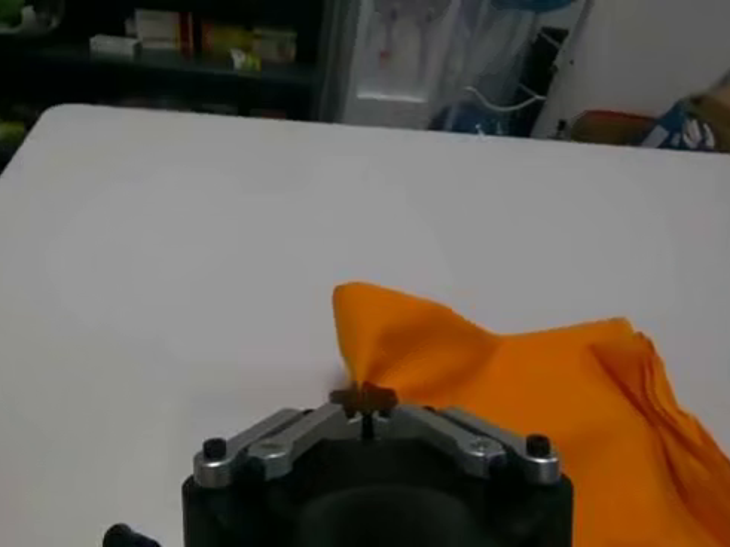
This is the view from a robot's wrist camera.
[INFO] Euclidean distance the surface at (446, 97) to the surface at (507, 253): 1537 millimetres
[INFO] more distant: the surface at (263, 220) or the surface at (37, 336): the surface at (263, 220)
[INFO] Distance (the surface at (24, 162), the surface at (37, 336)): 222 millimetres
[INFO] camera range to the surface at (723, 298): 462 millimetres
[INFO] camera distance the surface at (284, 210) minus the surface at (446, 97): -1398 millimetres
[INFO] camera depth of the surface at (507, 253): 456 millimetres
